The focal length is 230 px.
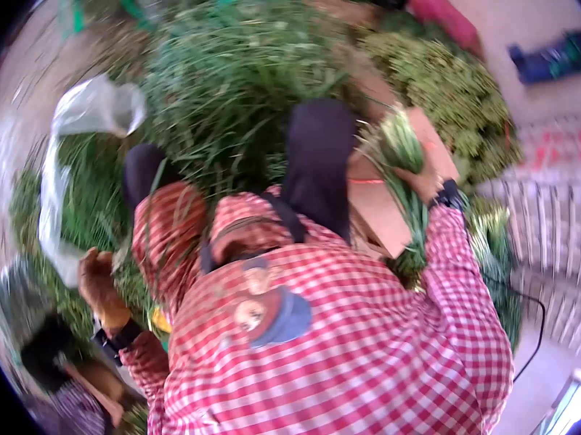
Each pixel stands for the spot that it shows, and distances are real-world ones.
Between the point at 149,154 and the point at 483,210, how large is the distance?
1.130m

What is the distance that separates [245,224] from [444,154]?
0.626m

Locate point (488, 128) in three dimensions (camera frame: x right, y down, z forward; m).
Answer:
(0.853, -0.383, 0.629)

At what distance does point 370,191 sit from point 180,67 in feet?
1.900

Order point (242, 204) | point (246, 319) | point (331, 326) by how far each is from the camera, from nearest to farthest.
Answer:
point (331, 326) < point (246, 319) < point (242, 204)

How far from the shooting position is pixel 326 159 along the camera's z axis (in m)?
0.335

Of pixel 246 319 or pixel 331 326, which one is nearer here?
pixel 331 326

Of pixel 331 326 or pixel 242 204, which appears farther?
pixel 242 204

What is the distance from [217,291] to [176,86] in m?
0.486

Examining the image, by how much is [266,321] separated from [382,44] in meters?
0.975

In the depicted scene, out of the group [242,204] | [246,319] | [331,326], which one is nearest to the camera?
[331,326]

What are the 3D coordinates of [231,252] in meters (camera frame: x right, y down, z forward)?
(-0.083, 0.050, 0.309)

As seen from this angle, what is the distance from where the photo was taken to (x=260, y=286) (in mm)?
225

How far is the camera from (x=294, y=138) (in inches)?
13.67

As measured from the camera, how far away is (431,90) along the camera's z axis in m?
0.650

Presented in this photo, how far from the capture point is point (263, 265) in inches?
9.55

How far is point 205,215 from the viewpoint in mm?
419

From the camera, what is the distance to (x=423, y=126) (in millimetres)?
524

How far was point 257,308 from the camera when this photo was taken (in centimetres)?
19.8

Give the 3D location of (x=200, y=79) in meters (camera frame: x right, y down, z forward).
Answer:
(-0.206, -0.301, 0.400)

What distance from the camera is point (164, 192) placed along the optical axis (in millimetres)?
347

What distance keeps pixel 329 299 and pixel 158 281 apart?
0.352 meters
